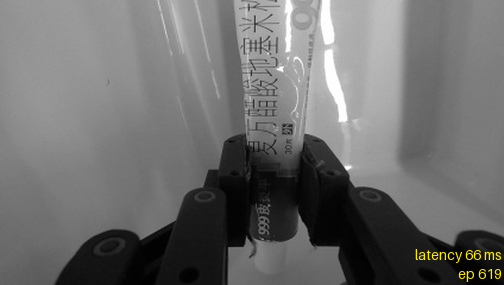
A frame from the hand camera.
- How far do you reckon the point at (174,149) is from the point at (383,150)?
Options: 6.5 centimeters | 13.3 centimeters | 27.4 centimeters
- 13.3 centimeters
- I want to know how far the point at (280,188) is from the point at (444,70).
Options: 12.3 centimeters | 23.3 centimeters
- 12.3 centimeters
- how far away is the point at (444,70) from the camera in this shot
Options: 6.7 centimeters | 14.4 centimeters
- 14.4 centimeters
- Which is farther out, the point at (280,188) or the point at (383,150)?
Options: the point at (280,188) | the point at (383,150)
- the point at (383,150)
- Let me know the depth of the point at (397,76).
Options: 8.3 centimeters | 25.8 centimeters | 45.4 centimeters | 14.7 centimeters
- 14.7 centimeters
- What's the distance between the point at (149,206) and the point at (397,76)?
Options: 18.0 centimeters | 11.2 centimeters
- 18.0 centimeters
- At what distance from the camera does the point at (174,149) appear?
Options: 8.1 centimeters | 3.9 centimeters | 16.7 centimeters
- 16.7 centimeters
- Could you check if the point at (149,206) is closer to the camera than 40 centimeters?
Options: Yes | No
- Yes
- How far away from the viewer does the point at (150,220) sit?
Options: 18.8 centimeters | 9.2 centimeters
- 18.8 centimeters
